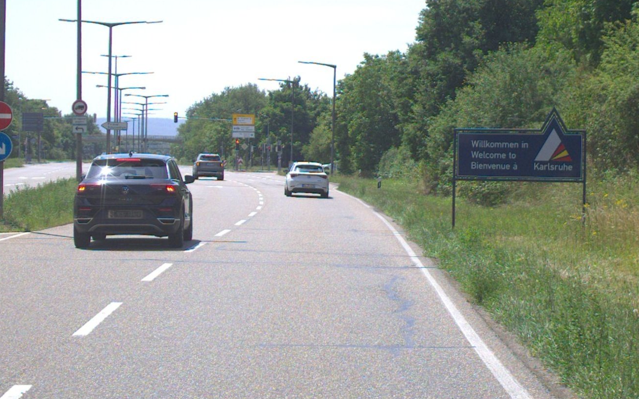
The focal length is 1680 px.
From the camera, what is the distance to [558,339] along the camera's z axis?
13.2 m

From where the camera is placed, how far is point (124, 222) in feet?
85.5

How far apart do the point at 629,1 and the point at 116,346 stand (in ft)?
136

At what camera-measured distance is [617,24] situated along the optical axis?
5371 cm

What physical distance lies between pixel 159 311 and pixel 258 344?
3.00 meters

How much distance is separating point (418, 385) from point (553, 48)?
2545 inches

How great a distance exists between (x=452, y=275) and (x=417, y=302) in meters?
3.79

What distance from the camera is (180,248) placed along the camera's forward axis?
2647 cm

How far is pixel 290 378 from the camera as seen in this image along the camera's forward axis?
37.6ft

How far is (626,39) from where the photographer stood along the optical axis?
4916cm

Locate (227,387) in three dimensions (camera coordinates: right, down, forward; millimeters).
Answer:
(-602, 1218, 10963)

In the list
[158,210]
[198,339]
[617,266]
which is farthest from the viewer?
[158,210]

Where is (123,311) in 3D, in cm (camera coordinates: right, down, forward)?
(-188, 107, 1613)

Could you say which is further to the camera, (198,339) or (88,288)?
(88,288)

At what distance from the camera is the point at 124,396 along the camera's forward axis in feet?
34.6

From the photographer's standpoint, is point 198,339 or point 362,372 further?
point 198,339

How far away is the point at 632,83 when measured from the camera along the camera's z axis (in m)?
46.6

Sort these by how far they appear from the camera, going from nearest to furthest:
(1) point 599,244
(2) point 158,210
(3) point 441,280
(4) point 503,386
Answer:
(4) point 503,386, (3) point 441,280, (2) point 158,210, (1) point 599,244

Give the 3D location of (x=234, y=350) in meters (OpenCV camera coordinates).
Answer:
(-0.66, 1.16, 13.02)

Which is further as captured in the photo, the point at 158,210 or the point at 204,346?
the point at 158,210

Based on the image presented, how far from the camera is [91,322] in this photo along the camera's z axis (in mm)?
14998

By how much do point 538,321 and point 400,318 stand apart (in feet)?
5.30

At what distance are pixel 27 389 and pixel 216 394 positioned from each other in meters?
1.22
